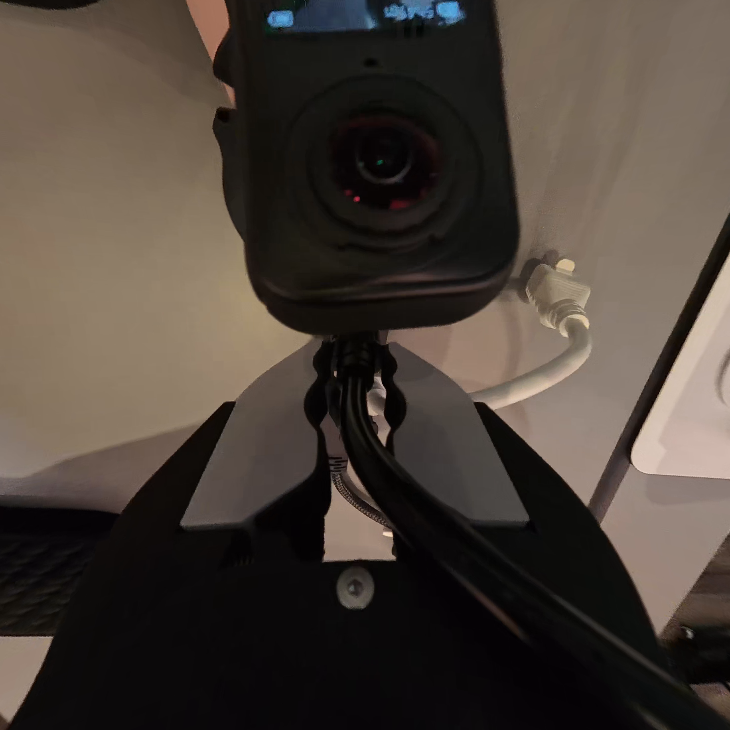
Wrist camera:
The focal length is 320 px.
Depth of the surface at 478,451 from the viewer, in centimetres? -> Maybe 7.9 cm.
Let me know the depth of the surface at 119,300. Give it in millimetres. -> 205 mm.
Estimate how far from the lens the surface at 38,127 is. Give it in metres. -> Somewhere near 0.170 m.
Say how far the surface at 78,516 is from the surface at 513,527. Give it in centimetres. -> Around 32.9 cm, point to point.
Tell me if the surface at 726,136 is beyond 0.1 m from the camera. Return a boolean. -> True
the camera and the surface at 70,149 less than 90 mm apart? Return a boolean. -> False
